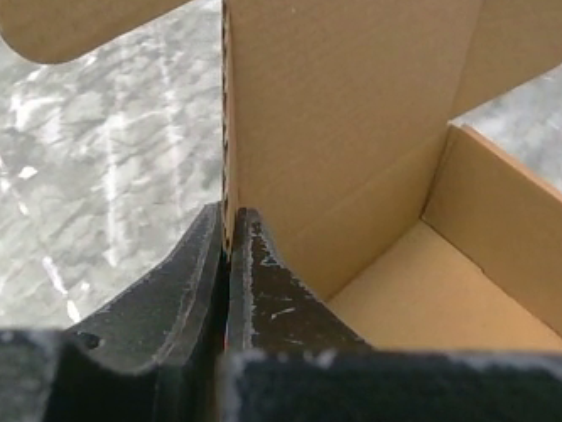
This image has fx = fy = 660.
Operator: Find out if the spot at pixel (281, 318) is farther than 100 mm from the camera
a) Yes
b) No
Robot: b)
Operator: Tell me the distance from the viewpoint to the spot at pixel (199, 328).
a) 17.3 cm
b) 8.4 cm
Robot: b)
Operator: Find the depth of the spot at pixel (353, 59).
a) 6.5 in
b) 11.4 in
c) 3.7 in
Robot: a)
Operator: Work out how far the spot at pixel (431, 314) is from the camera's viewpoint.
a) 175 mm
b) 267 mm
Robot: b)
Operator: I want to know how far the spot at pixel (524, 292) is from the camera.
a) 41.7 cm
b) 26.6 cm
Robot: b)
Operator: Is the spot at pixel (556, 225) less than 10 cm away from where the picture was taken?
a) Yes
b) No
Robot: b)
